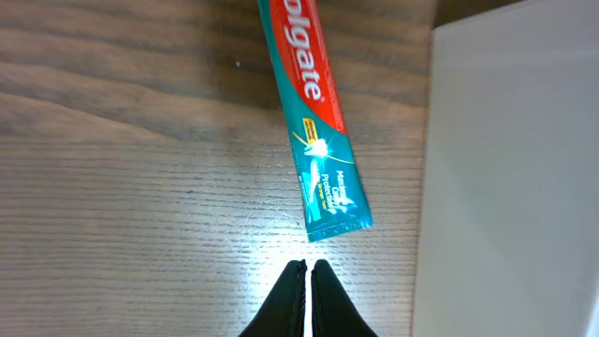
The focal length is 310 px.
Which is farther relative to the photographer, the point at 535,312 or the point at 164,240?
the point at 164,240

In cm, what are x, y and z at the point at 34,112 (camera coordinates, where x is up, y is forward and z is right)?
(2.5, 13.1, -11.7)

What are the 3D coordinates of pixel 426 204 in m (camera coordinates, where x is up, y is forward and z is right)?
(-0.018, 0.154, 0.063)

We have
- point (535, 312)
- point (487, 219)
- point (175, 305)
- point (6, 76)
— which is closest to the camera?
point (535, 312)

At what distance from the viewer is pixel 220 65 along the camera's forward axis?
0.132m

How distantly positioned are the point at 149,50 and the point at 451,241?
0.153 meters

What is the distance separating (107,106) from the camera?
133mm

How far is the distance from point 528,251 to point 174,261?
0.151m

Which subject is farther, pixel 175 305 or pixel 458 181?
pixel 175 305

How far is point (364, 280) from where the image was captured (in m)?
0.171

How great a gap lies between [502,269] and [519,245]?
12 millimetres

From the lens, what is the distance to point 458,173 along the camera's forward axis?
0.123 metres

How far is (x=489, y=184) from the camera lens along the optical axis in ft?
0.341

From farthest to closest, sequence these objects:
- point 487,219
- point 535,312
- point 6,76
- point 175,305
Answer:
point 175,305 → point 6,76 → point 487,219 → point 535,312

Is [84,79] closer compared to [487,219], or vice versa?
[487,219]

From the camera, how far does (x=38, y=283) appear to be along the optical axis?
0.154 meters

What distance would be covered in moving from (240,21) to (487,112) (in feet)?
0.337

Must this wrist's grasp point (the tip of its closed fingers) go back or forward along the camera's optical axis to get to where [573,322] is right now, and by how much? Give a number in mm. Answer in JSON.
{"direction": "back", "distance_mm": 20}

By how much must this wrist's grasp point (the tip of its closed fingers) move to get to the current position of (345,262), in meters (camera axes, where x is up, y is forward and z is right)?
(-0.017, 0.071, 0.025)

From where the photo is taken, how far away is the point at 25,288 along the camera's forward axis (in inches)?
6.07

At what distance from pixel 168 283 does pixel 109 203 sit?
51 mm

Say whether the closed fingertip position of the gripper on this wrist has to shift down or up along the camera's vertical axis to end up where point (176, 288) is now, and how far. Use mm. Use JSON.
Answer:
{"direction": "down", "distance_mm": 30}

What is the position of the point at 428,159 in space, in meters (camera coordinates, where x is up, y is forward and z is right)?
(0.005, 0.149, 0.062)

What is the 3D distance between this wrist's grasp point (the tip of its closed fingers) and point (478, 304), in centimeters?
7.1

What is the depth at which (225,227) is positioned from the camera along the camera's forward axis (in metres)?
0.154

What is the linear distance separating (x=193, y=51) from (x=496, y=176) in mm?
127

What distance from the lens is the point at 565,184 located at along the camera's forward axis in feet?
0.247
